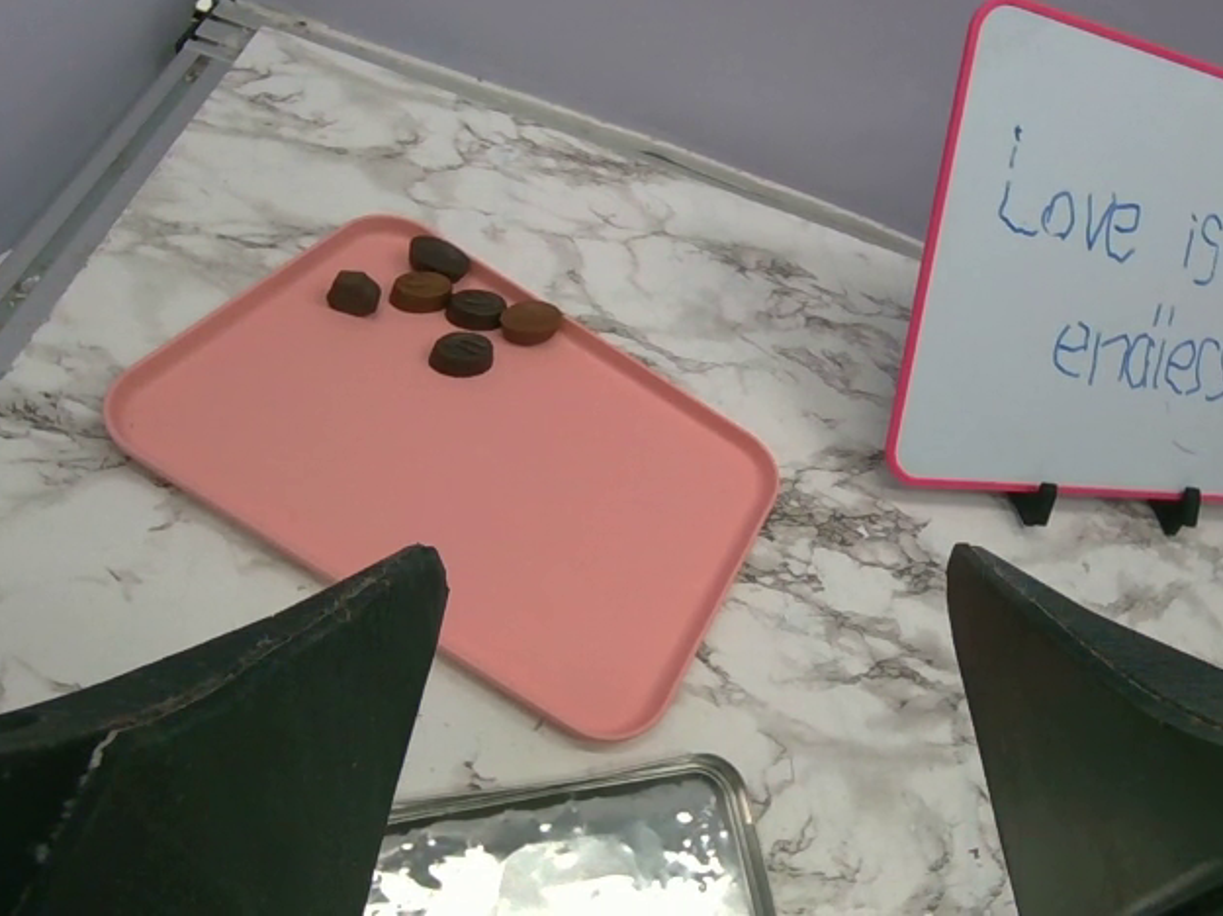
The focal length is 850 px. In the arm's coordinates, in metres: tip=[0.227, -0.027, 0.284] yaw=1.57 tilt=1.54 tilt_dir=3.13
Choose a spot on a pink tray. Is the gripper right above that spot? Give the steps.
Pink tray: at (584, 490)
Where the gripper would land: (468, 883)
Error right in the picture ≈ 0.027 m
Error up in the picture ≈ 0.203 m
Picture right, in the arm's axes = (cos(yaw), sin(yaw)) = (cos(1.57), sin(1.57)) = (0.001, 1.000)
Picture up, in the arm's axes = (-sin(yaw), cos(yaw)) = (-1.000, 0.001)
Move = error right * picture right + error up * picture up = 0.027 * (0.001, 1.000) + 0.203 * (-1.000, 0.001) = (-0.203, 0.027) m
Target = tip + move = (0.227, -0.027) + (-0.203, 0.027) = (0.024, 0.000) m
Distance to move = sqrt((-0.203)^2 + 0.027^2) = 0.205 m
Lined up (within 0.02 m)? 0.205 >= 0.02, so no
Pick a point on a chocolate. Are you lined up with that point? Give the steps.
Chocolate: at (464, 353)
Where the gripper would land: (468, 883)
Error right in the picture ≈ -0.053 m
Error up in the picture ≈ 0.269 m
Picture right, in the arm's axes = (cos(yaw), sin(yaw)) = (cos(1.57), sin(1.57)) = (0.001, 1.000)
Picture up, in the arm's axes = (-sin(yaw), cos(yaw)) = (-1.000, 0.001)
Move = error right * picture right + error up * picture up = -0.053 * (0.001, 1.000) + 0.269 * (-1.000, 0.001) = (-0.269, -0.053) m
Target = tip + move = (0.227, -0.027) + (-0.269, -0.053) = (-0.042, -0.080) m
Distance to move = sqrt((-0.269)^2 + (-0.053)^2) = 0.274 m
Lined up (within 0.02 m)? 0.274 >= 0.02, so no
